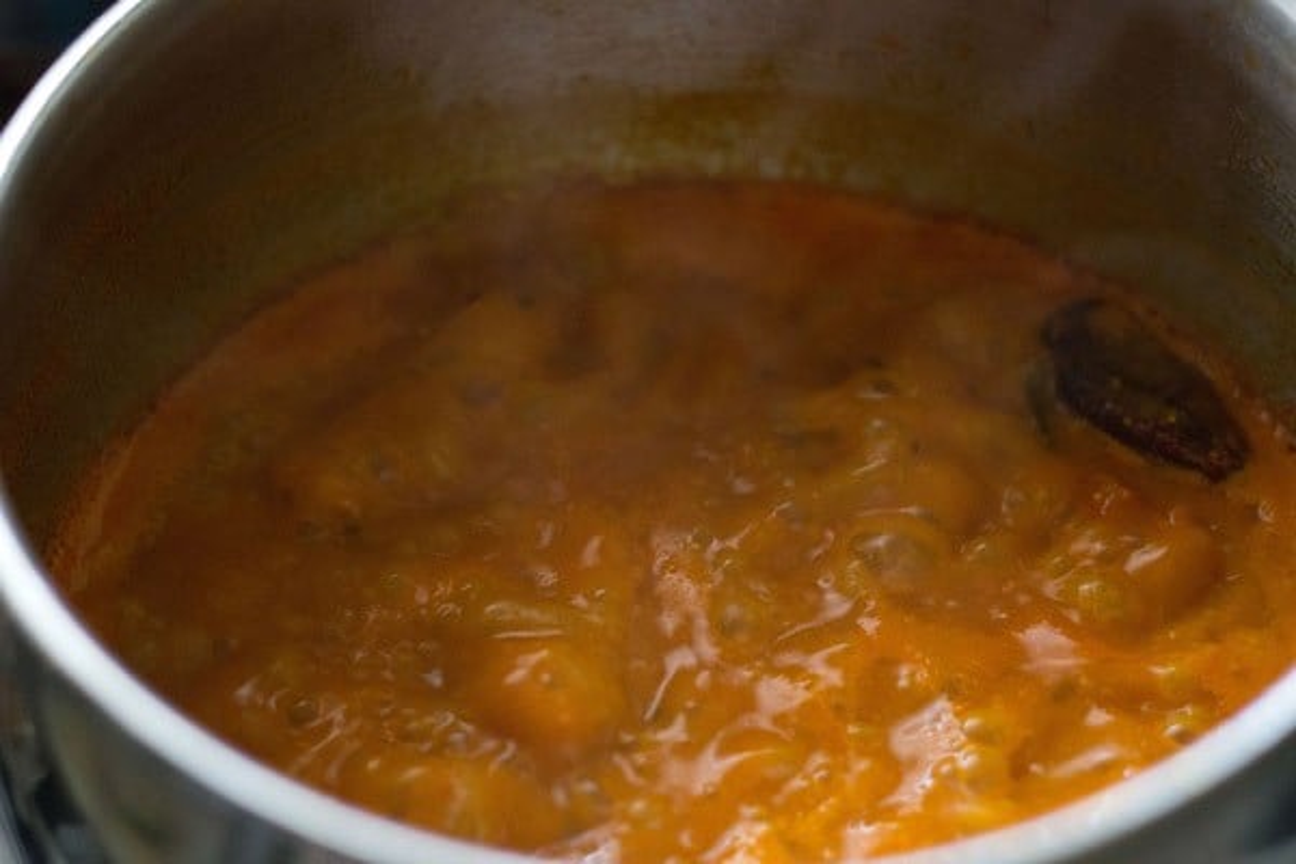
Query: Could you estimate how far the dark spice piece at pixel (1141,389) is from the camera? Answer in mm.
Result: Roughly 305 mm
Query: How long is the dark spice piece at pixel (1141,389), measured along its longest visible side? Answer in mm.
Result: Roughly 29 mm
